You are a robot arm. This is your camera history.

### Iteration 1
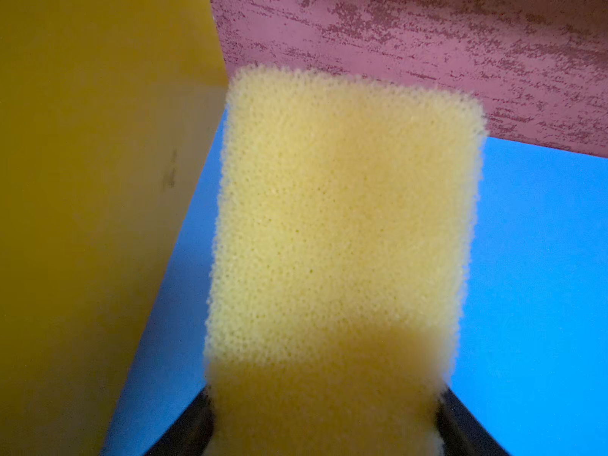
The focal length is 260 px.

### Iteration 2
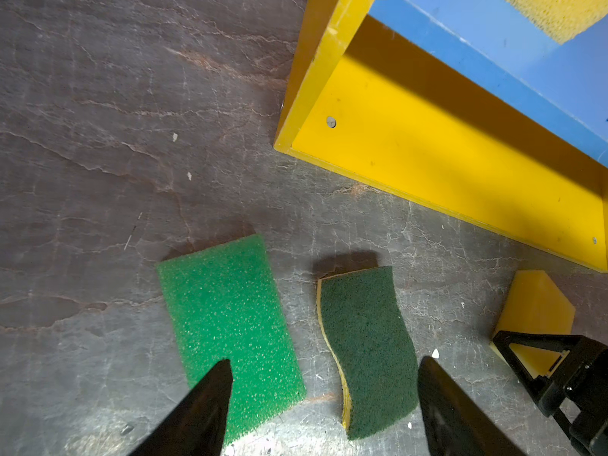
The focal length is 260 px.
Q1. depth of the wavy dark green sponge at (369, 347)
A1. approximately 7.7 inches

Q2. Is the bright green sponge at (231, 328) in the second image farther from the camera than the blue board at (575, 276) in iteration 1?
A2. yes

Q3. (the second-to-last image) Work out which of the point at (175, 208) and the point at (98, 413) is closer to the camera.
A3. the point at (98, 413)

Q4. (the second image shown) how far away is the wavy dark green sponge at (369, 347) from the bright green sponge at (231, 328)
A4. approximately 4.1 inches

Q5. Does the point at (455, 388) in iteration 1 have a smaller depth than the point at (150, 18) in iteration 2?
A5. yes

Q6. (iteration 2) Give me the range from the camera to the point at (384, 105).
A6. approximately 9.8 inches

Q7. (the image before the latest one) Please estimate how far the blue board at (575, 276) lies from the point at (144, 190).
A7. approximately 7.9 inches

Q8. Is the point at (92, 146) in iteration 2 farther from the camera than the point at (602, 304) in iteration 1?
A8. yes

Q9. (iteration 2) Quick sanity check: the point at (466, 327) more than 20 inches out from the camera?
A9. no

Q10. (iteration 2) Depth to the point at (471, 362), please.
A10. approximately 10.0 inches

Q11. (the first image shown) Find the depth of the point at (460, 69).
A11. approximately 10.9 inches

